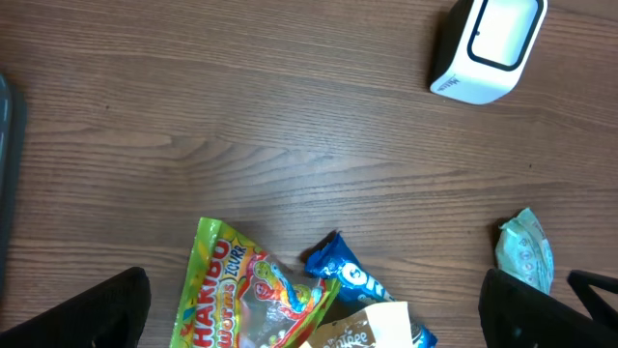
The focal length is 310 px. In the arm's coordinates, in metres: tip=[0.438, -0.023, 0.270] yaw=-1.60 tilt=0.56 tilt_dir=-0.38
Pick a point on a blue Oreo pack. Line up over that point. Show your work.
Blue Oreo pack: at (333, 262)
Where the gripper would land: (260, 218)
Gap right in the picture ≈ 0.079 m
Gap up in the picture ≈ -0.047 m
Picture right, in the arm's axes = (cos(yaw), sin(yaw)) = (cos(-1.60), sin(-1.60)) = (-0.029, -1.000)
Picture up, in the arm's axes = (-sin(yaw), cos(yaw)) = (1.000, -0.029)
Move = gap right × picture right + gap up × picture up = 0.079 × (-0.029, -1.000) + (-0.047) × (1.000, -0.029) = (-0.049, -0.078) m
Target = tip + move = (0.438, -0.023) + (-0.049, -0.078) = (0.389, -0.101) m
Distance to move = √((-0.049)² + (-0.078)²) = 0.092 m
Lined up already (within 0.02 m)? 0.092 ≥ 0.02, so no
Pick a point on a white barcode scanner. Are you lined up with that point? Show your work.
White barcode scanner: at (492, 27)
Where the gripper would land: (260, 218)
Gap right in the picture ≈ 0.249 m
Gap up in the picture ≈ 0.217 m
Picture right, in the arm's axes = (cos(yaw), sin(yaw)) = (cos(-1.60), sin(-1.60)) = (-0.029, -1.000)
Picture up, in the arm's axes = (-sin(yaw), cos(yaw)) = (1.000, -0.029)
Move = gap right × picture right + gap up × picture up = 0.249 × (-0.029, -1.000) + 0.217 × (1.000, -0.029) = (0.210, -0.255) m
Target = tip + move = (0.438, -0.023) + (0.210, -0.255) = (0.648, -0.278) m
Distance to move = √(0.210² + (-0.255)²) = 0.330 m
Lined up (within 0.02 m)? 0.330 ≥ 0.02, so no
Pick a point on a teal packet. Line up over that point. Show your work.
Teal packet: at (524, 255)
Where the gripper would land: (260, 218)
Gap right in the picture ≈ 0.321 m
Gap up in the picture ≈ -0.045 m
Picture right, in the arm's axes = (cos(yaw), sin(yaw)) = (cos(-1.60), sin(-1.60)) = (-0.029, -1.000)
Picture up, in the arm's axes = (-sin(yaw), cos(yaw)) = (1.000, -0.029)
Move = gap right × picture right + gap up × picture up = 0.321 × (-0.029, -1.000) + (-0.045) × (1.000, -0.029) = (-0.054, -0.320) m
Target = tip + move = (0.438, -0.023) + (-0.054, -0.320) = (0.384, -0.343) m
Distance to move = √((-0.054)² + (-0.320)²) = 0.325 m
Lined up already (within 0.02 m)? 0.325 ≥ 0.02, so no
